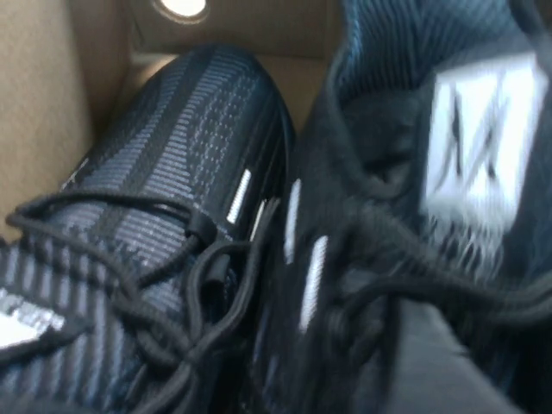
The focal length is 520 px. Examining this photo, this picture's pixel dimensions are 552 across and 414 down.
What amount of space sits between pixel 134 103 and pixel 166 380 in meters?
0.131

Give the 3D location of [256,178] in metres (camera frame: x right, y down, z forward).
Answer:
(-0.006, -0.015, 0.192)

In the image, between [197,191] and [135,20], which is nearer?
[197,191]

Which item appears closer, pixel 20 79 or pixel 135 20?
pixel 20 79

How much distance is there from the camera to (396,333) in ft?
0.312

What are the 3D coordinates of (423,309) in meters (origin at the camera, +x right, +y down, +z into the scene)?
(0.028, 0.017, 0.099)

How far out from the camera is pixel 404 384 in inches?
3.09

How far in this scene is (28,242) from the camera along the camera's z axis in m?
0.154

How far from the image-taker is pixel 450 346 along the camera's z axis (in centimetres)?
8.8

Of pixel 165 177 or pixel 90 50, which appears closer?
pixel 165 177

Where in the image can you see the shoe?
(415,216)

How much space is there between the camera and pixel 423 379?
7.9cm

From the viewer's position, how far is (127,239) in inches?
6.39

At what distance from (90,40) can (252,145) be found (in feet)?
0.335

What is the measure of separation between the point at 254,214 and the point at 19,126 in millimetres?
98

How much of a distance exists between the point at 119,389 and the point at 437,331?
0.256 feet

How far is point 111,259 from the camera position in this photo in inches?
5.89

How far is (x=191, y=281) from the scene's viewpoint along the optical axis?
14.8cm
